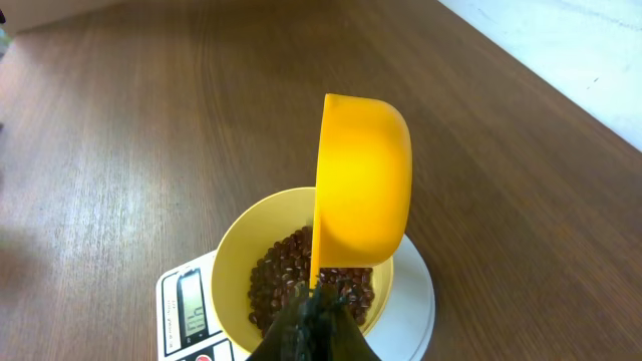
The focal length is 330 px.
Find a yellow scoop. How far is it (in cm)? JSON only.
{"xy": [364, 163], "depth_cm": 9.5}
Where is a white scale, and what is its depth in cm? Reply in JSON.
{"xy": [193, 339], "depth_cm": 25.4}
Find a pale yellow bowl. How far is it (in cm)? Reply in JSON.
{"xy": [282, 214], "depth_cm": 25.6}
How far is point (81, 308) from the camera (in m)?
0.303
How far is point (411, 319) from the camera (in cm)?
22.3
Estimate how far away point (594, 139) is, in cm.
33.7
